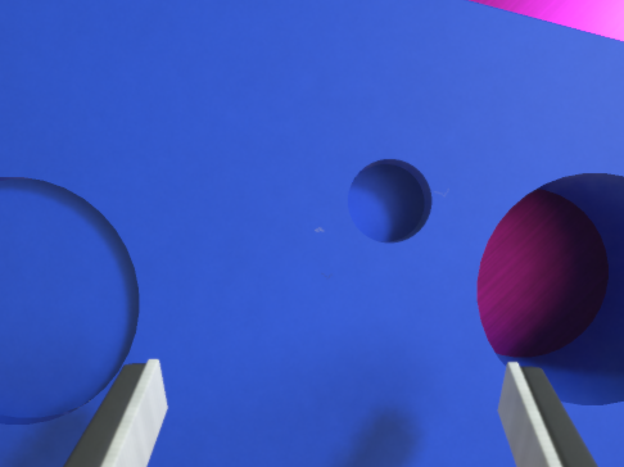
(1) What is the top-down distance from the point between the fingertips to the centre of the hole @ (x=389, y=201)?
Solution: 3.6cm.
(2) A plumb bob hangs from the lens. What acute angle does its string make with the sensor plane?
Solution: 88°.
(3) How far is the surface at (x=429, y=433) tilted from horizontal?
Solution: 0°.
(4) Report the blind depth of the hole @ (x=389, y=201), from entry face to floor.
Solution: 1.0cm.
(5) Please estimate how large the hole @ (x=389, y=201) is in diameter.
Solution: 1.8cm.
